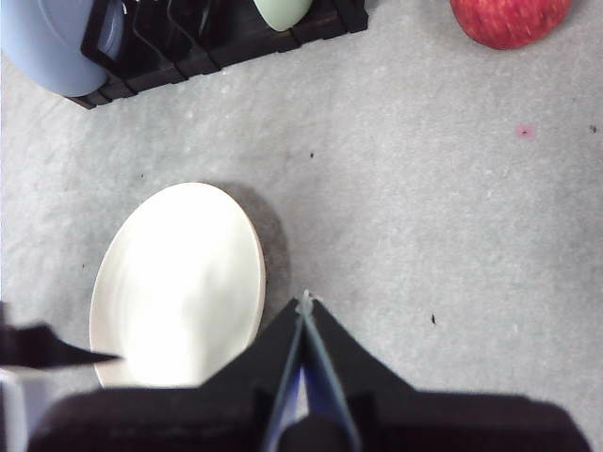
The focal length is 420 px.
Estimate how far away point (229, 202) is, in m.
0.362
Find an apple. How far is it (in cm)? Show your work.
Position in the image: (510, 19)
Endpoints: (459, 24), (559, 24)
Apparent span = 559 − 459 = 100 px
Real span ≈ 6.0 cm
Distance from the camera = focal length × real span ÷ apparent span = 420 × 6.0 ÷ 100 = 25.2 cm
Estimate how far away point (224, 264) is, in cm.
37.4
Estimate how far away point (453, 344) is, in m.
0.264
